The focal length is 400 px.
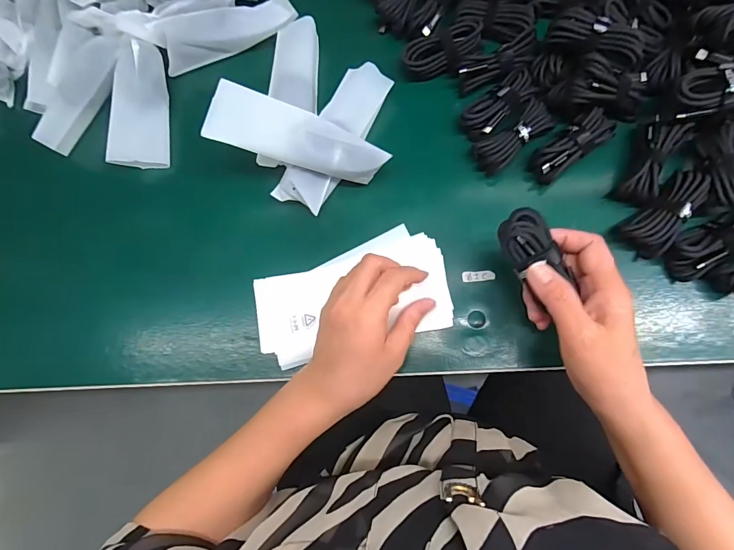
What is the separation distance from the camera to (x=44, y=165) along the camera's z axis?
58.5 centimetres

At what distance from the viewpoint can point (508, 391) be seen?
547 millimetres

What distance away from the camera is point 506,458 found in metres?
0.352

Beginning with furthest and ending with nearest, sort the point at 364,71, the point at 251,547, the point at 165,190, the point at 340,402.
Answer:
the point at 165,190 > the point at 364,71 > the point at 340,402 > the point at 251,547

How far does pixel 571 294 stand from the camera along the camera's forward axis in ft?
0.866

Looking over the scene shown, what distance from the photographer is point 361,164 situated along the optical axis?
36.0cm

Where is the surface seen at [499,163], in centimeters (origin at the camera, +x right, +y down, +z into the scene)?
(12.0, -10.2, 36.0)

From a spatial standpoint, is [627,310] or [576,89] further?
[576,89]

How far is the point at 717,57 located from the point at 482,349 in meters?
0.319

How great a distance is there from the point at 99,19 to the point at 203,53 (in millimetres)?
110

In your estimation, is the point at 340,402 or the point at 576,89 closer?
the point at 340,402

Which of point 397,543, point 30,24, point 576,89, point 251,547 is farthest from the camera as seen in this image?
point 30,24

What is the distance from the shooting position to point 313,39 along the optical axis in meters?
0.404

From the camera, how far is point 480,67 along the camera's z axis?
0.371m

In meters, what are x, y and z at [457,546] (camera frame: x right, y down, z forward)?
(0.045, 0.136, 0.198)

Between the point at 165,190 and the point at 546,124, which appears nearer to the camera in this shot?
the point at 546,124

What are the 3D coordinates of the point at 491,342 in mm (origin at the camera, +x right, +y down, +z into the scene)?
(111, 60, 351)

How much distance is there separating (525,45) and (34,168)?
0.674m

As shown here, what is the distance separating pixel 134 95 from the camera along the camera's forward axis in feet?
1.343

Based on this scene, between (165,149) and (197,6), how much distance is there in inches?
6.15

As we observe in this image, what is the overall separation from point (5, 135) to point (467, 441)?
69.0 centimetres

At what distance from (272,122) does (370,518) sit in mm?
309

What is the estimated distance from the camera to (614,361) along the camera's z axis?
0.255 m
